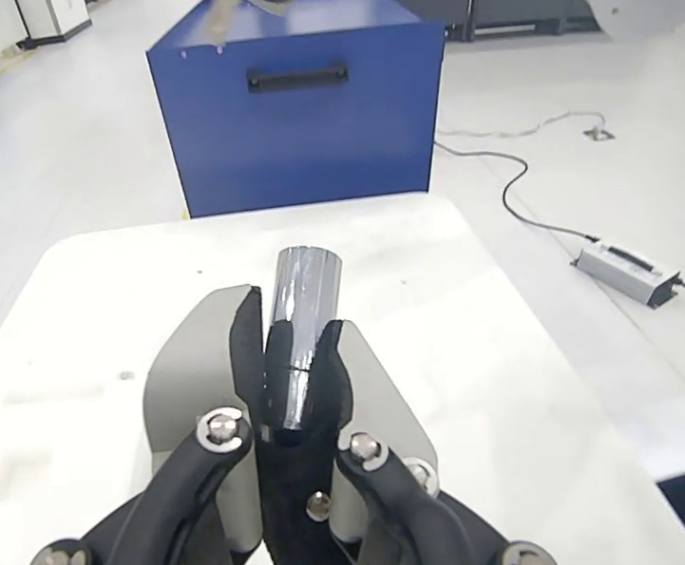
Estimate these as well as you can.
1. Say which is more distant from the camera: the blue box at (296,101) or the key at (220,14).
The blue box.
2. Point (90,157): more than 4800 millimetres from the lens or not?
No.
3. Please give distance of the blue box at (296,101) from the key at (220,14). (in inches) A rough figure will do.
22 inches.
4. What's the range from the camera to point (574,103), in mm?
2799 millimetres.
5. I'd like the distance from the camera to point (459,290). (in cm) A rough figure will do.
53 centimetres.
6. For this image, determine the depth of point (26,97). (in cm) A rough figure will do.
359 centimetres.
